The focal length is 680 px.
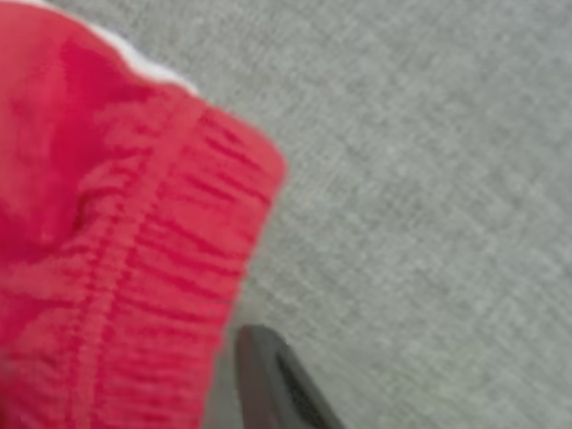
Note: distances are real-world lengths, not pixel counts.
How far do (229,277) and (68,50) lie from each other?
0.123ft

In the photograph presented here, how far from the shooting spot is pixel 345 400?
11.4cm

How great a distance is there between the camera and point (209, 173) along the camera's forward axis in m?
0.09

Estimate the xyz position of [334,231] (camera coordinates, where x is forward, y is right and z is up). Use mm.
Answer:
(115, 7, -3)

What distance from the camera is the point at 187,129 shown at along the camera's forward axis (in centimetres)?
9.0

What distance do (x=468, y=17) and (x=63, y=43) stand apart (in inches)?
2.74

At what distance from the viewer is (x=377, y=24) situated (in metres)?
0.12

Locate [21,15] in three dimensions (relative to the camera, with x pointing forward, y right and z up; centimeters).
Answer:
(9.0, -3.5, 2.7)

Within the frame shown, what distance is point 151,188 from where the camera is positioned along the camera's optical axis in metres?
0.09

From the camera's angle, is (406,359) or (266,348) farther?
(406,359)

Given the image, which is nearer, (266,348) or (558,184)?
(266,348)

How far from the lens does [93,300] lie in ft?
0.27

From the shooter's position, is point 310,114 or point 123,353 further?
point 310,114

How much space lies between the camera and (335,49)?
11.8cm

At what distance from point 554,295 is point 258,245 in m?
0.05

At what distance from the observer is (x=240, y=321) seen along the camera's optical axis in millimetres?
108

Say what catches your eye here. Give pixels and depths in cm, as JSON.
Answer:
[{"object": "gathered elastic waistband", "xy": [122, 269], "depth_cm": 8.4}]

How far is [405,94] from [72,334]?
0.07 meters
